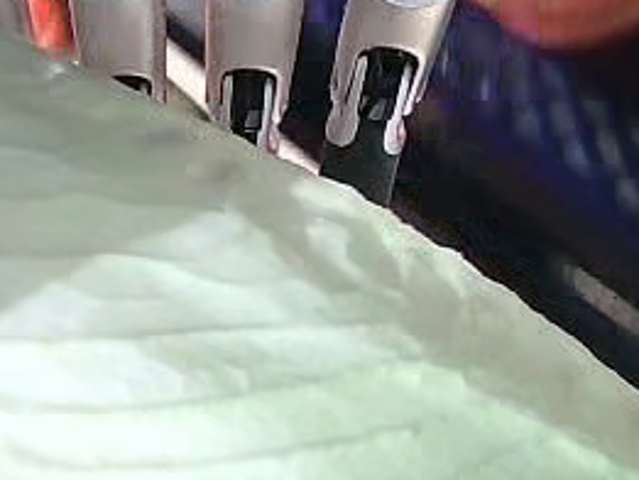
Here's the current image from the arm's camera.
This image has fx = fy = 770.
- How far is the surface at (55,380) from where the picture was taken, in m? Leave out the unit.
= 0.075
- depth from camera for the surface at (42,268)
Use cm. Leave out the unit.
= 8.0
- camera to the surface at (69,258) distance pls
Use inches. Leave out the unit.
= 3.2
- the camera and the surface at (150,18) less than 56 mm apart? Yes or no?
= no
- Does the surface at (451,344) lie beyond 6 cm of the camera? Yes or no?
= yes
